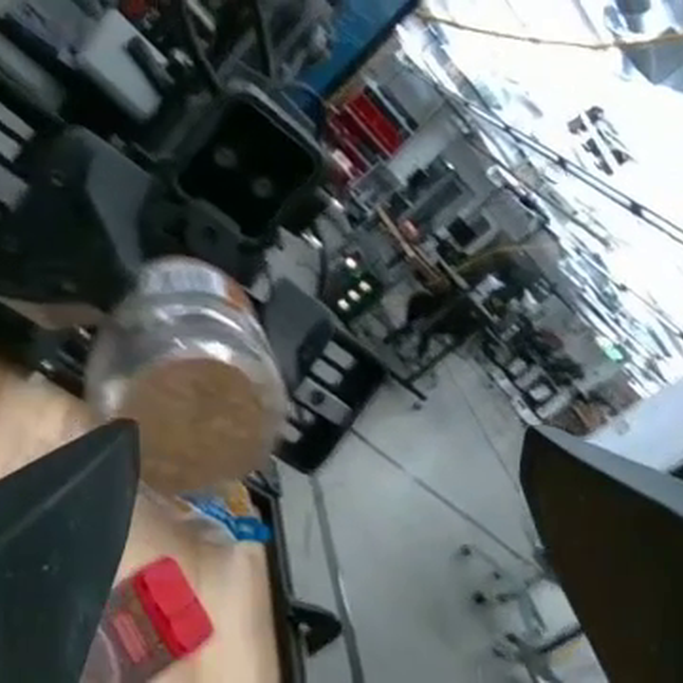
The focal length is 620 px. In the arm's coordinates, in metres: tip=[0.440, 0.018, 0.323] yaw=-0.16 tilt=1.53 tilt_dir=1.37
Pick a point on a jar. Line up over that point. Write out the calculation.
Jar: pixel (186, 380)
Spot straight below the gripper: below the picture
Error right in the picture ≈ -0.024 m
Error up in the picture ≈ 0.011 m
Picture right, in the arm's axes = (cos(yaw), sin(yaw)) = (cos(-0.16), sin(-0.16)) = (0.987, -0.159)
Picture up, in the arm's axes = (-sin(yaw), cos(yaw)) = (0.159, 0.987)
Move = error right × picture right + error up × picture up = -0.024 × (0.987, -0.159) + 0.011 × (0.159, 0.987) = (-0.022, 0.015) m
New position = tip + move = (0.440, 0.018) + (-0.022, 0.015) = (0.418, 0.033) m
Distance to move = √((-0.022)² + 0.015²) = 0.027 m
Lined up to begin with (within 0.02 m)? 0.027 ≥ 0.02, so no
